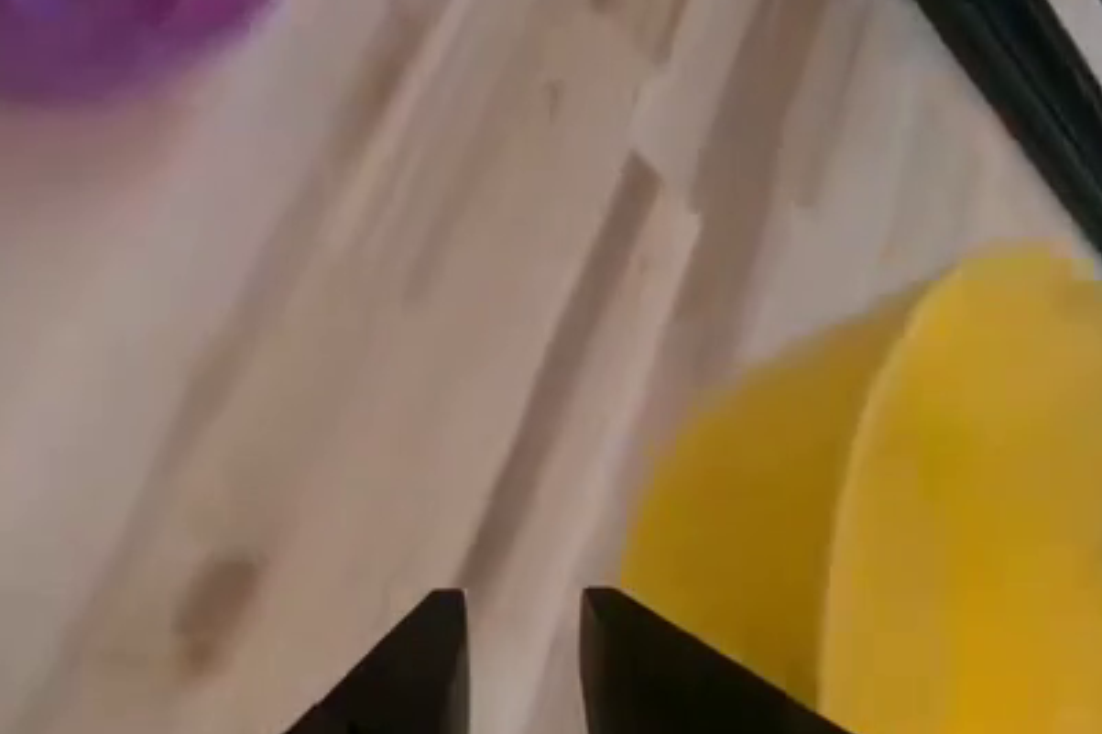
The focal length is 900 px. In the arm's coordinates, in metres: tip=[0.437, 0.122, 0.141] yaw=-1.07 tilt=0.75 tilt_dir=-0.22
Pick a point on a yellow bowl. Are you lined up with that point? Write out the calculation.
Yellow bowl: at (908, 498)
Where the gripper would land if it went straight down: (187, 627)
Offset right in the image ~ 0.098 m
Offset up in the image ~ 0.025 m
Image right, in the arm's axes = (cos(yaw), sin(yaw)) = (cos(-1.07), sin(-1.07)) = (0.480, -0.877)
Image up, in the arm's axes = (-sin(yaw), cos(yaw)) = (0.877, 0.480)
Move = offset right * image right + offset up * image up = 0.098 * (0.480, -0.877) + 0.025 * (0.877, 0.480) = (0.069, -0.074) m
New position = tip + move = (0.437, 0.122) + (0.069, -0.074) = (0.506, 0.048) m
Distance to move = sqrt(0.069**2 + (-0.074)**2) = 0.101 m
Lined up (within 0.02 m)? 0.101 >= 0.02, so no
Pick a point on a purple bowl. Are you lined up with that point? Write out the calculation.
Purple bowl: at (53, 31)
Where the gripper would land if it went straight down: (187, 627)
Offset right in the image ~ -0.047 m
Offset up in the image ~ 0.151 m
Image right, in the arm's axes = (cos(yaw), sin(yaw)) = (cos(-1.07), sin(-1.07)) = (0.480, -0.877)
Image up, in the arm's axes = (-sin(yaw), cos(yaw)) = (0.877, 0.480)
Move = offset right * image right + offset up * image up = -0.047 * (0.480, -0.877) + 0.151 * (0.877, 0.480) = (0.110, 0.114) m
New position = tip + move = (0.437, 0.122) + (0.110, 0.114) = (0.547, 0.236) m
Distance to move = sqrt(0.110**2 + 0.114**2) = 0.158 m
Lined up (within 0.02 m)? 0.158 >= 0.02, so no
